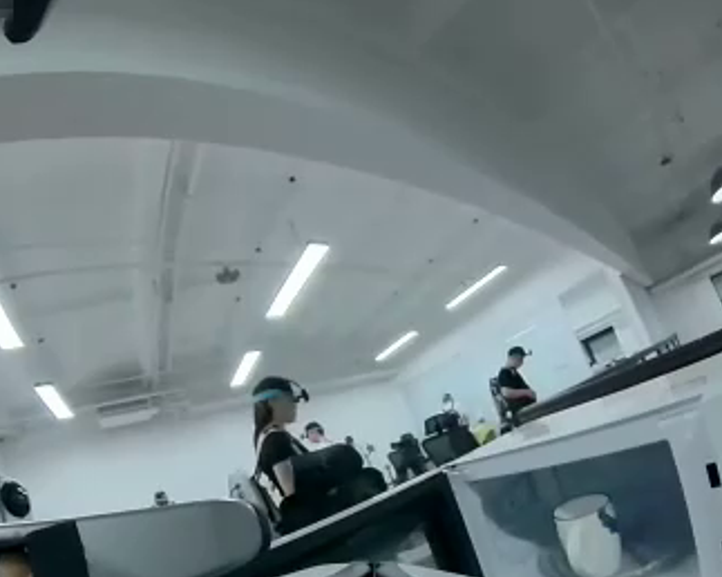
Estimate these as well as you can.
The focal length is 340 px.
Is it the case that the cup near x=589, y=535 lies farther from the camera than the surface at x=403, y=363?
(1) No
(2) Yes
1

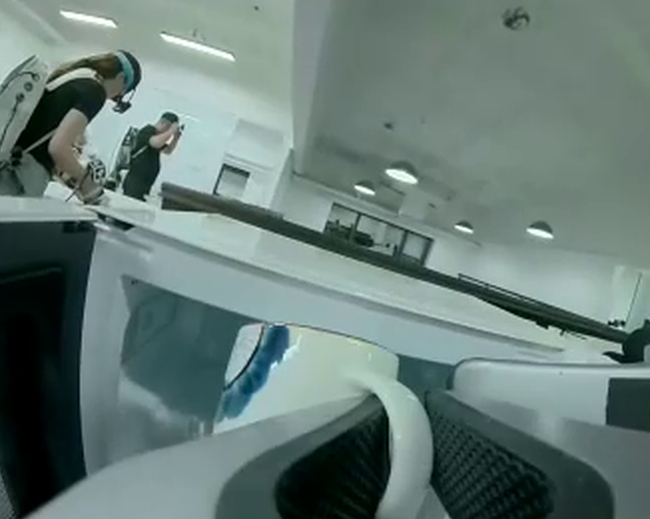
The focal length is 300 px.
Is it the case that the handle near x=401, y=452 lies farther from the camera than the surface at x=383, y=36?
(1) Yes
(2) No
2

